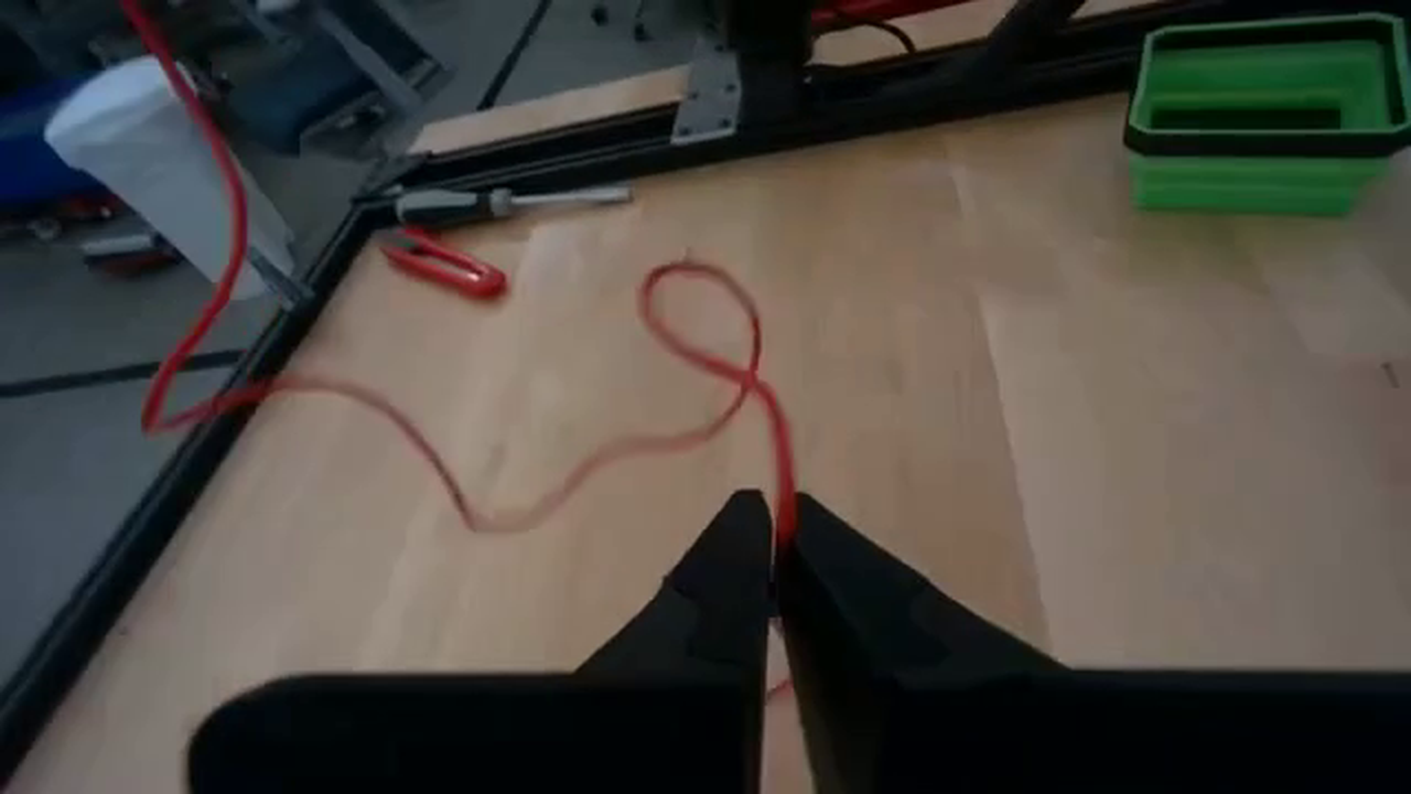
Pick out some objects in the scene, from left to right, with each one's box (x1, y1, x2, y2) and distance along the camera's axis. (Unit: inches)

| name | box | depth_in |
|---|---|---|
| red clip | [379, 227, 507, 300] | 21.9 |
| screwdriver | [395, 185, 631, 229] | 22.3 |
| green collapsible container | [1124, 13, 1411, 214] | 15.4 |

